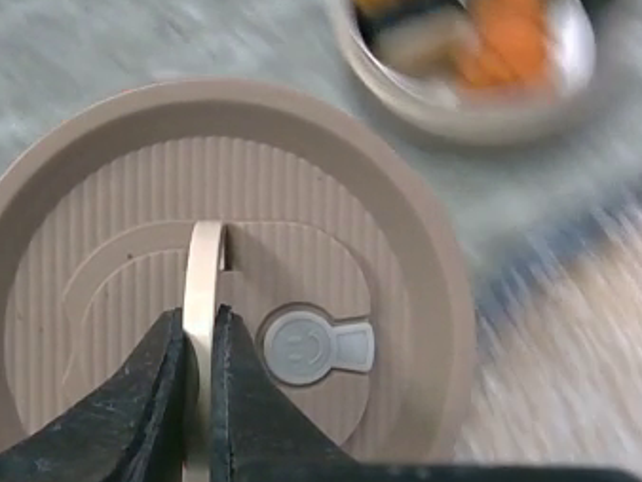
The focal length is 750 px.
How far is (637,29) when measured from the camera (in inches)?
13.80

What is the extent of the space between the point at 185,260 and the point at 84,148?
1.29 inches

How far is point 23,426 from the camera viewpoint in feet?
0.527

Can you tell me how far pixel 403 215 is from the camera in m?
0.164

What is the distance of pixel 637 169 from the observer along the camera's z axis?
335 millimetres

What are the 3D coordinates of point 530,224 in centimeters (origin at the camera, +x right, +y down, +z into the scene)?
(8.8, -0.7, 33.2)

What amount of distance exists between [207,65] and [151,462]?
1.022ft

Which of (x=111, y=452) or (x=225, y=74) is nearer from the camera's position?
(x=111, y=452)

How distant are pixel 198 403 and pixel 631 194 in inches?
9.67

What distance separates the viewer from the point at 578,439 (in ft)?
0.984

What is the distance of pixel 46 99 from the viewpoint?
36.9 cm

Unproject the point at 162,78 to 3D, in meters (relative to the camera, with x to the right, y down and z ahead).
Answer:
(-0.079, -0.081, 0.366)

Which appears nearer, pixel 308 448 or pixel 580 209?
pixel 308 448

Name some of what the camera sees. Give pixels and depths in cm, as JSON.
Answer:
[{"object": "lunch box", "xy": [464, 128], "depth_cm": 30.1}, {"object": "lid", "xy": [63, 283], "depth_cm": 16.1}]

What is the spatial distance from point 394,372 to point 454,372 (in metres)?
0.014

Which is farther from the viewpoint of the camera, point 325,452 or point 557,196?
point 557,196

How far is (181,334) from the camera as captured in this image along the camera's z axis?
0.127 m

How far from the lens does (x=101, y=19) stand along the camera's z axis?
0.378 m
